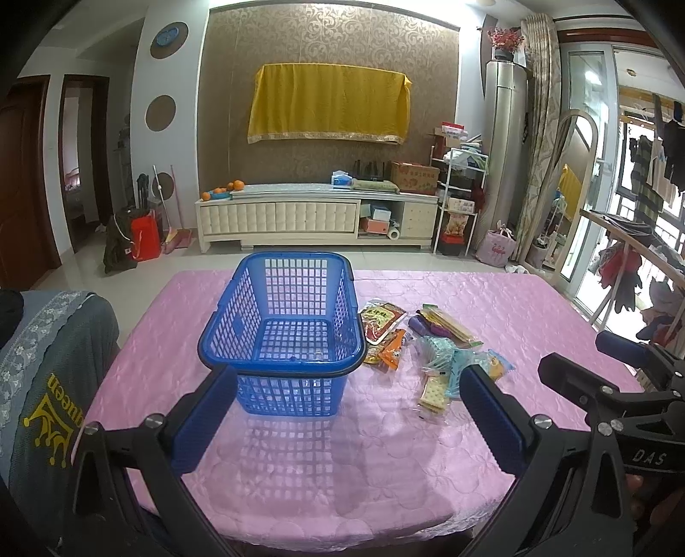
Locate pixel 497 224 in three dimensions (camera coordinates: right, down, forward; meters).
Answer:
(1.180, -0.488, 1.760)

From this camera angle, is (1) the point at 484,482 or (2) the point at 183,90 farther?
(2) the point at 183,90

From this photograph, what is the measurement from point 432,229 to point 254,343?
5.611 ft

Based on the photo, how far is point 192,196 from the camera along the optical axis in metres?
1.720

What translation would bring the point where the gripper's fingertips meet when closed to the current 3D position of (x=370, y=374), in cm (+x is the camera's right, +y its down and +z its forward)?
(3.7, 9.7, 25.2)

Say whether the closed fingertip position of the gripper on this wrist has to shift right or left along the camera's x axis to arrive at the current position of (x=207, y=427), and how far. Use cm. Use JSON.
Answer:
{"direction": "left", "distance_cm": 4.9}

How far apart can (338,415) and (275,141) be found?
6.174 ft

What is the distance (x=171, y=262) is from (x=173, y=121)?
3.578ft

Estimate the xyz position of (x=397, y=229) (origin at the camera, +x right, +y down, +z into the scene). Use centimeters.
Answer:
(37.0, -41.3, 181.6)

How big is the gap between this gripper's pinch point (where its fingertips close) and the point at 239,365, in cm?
14.0

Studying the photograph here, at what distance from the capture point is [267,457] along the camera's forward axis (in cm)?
25.0

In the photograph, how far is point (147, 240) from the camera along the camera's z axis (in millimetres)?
1474

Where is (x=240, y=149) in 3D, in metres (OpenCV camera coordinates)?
(-0.778, -1.020, 1.643)

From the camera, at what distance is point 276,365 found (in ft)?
0.750

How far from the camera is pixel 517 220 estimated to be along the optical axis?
5.920 ft

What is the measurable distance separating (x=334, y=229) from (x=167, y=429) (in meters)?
1.740

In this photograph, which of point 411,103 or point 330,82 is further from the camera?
point 411,103

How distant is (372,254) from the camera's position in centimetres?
177.9

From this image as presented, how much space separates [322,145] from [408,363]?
177.2cm

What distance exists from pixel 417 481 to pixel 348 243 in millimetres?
1659

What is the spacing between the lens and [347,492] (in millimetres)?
223

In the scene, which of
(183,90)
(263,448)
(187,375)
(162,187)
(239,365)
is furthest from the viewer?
(162,187)

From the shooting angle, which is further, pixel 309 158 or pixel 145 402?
pixel 309 158

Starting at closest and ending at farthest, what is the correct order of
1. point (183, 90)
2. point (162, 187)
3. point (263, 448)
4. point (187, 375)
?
1. point (263, 448)
2. point (187, 375)
3. point (183, 90)
4. point (162, 187)

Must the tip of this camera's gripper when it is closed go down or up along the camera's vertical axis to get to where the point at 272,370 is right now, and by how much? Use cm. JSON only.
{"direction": "down", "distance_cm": 4.2}

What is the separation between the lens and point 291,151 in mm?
1716

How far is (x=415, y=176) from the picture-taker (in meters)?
1.671
